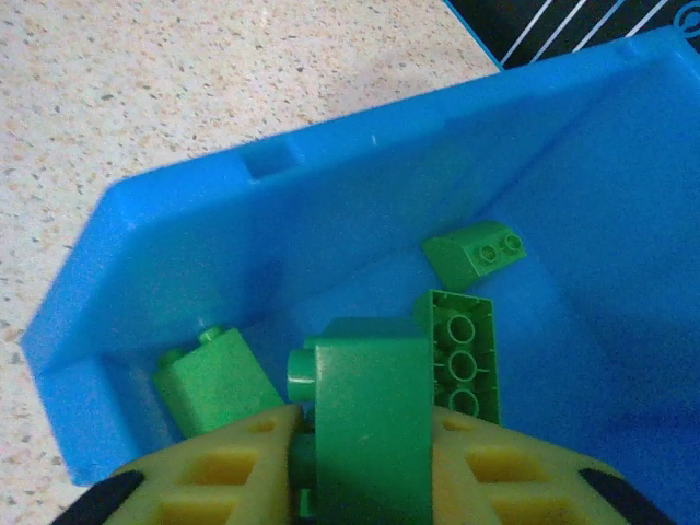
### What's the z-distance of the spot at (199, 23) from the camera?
0.245 meters, roughly.

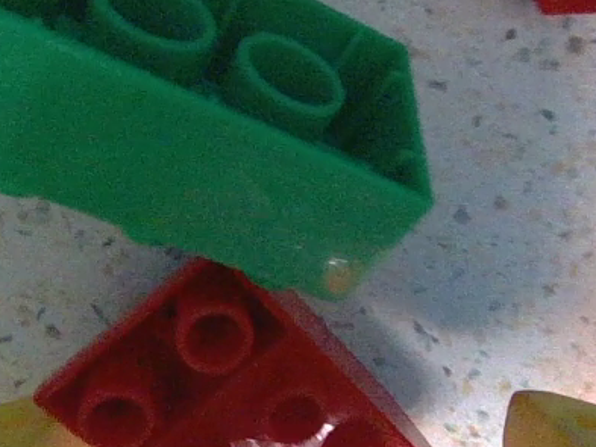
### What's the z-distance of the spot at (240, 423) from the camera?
0.082 meters, roughly.

